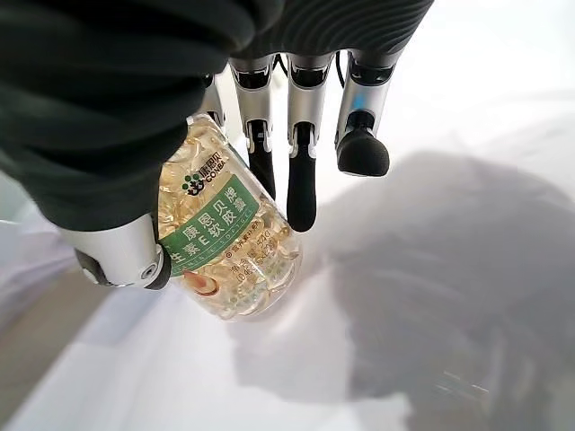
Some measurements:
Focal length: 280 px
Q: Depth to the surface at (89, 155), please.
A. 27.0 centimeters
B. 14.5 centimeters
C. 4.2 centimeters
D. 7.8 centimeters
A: C
